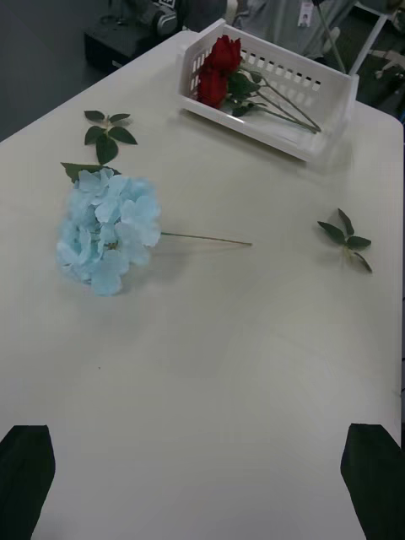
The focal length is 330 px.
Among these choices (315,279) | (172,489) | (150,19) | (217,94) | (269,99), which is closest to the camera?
(172,489)

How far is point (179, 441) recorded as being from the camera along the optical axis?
1.163ft

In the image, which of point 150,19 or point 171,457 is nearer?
point 171,457

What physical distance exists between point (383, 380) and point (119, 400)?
353 mm

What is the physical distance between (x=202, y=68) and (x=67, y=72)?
1.852 m

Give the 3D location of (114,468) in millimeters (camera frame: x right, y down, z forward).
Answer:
(-86, 199, 328)

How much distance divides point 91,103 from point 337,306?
613mm

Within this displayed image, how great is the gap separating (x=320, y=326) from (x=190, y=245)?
0.744 ft

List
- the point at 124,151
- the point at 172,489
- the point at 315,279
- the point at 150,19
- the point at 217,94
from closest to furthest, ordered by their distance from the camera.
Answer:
the point at 172,489, the point at 315,279, the point at 124,151, the point at 217,94, the point at 150,19

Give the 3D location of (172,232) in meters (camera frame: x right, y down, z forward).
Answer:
(-0.044, -0.059, 0.523)

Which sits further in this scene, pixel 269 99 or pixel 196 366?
pixel 269 99

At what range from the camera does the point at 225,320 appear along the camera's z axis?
1.484 ft

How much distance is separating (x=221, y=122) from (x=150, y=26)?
1.954 meters

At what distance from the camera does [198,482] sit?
13.27 inches

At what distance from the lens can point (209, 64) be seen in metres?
0.703

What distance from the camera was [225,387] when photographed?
39.9cm

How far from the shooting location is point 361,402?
42.6 cm

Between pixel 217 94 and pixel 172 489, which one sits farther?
pixel 217 94

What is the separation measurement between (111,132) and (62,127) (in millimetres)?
89

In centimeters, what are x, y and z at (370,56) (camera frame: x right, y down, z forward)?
(176.4, -222.6, 339.5)

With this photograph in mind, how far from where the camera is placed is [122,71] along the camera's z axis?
0.775 m

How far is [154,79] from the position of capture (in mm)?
784

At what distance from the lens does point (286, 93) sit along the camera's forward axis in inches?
33.27
